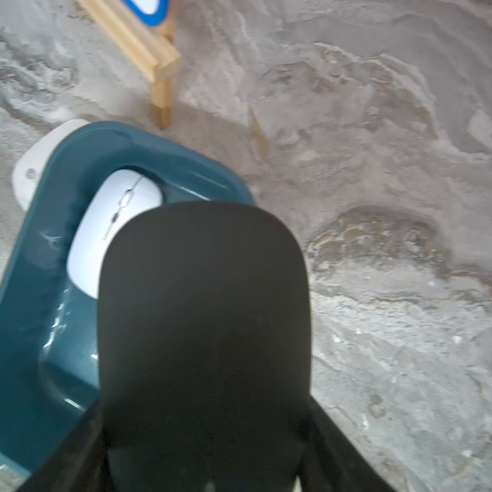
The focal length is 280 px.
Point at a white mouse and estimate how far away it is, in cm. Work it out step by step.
Pixel: (128, 195)
Endpoints: (72, 281), (143, 176)
Size in pixels = √((143 − 72)² + (281 − 176)²) = 127 px
True size ≈ 10.6 cm
Distance from the camera = focal length × true size ÷ size in pixels = 280 × 10.6 ÷ 127 = 23.4 cm
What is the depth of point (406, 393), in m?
0.230
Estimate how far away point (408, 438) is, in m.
0.230
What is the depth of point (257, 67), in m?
0.247
